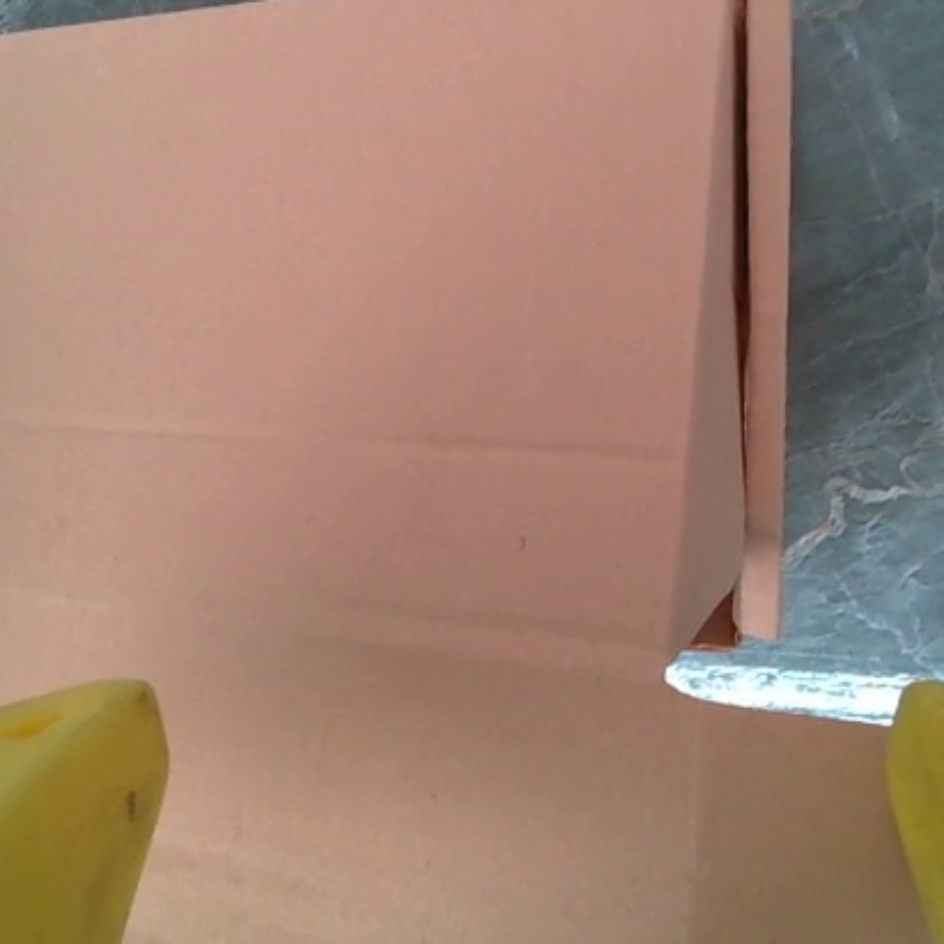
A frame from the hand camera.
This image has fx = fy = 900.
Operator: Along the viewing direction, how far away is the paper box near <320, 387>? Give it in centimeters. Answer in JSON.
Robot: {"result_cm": 12.6}
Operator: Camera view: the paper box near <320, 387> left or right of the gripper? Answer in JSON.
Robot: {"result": "left"}
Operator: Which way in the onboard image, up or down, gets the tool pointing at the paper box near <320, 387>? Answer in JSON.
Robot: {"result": "up"}
